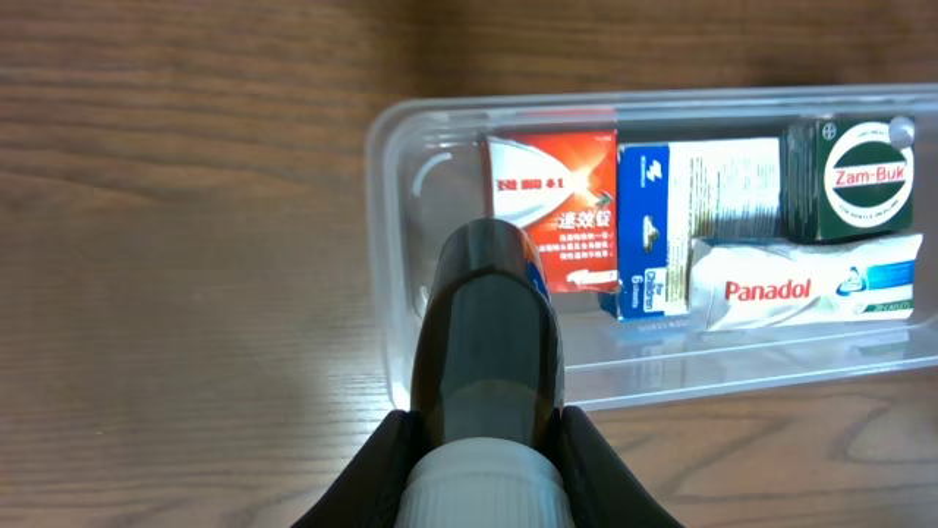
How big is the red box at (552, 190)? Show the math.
Real span ≈ 8.1 cm
Opposite edges: (551, 134), (555, 290)
Span in the image = √((555 - 551)² + (290 - 134)²) = 156 px
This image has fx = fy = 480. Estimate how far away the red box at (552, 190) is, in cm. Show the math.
Distance from the camera = focal length × real span / span in the image = 480 × 8.1 / 156 = 24.9 cm
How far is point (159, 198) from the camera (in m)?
0.257
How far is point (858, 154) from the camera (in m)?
0.249
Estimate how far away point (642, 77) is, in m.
0.280
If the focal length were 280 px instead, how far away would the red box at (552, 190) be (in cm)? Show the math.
Distance from the camera = focal length × real span / span in the image = 280 × 8.1 / 156 = 14.5 cm
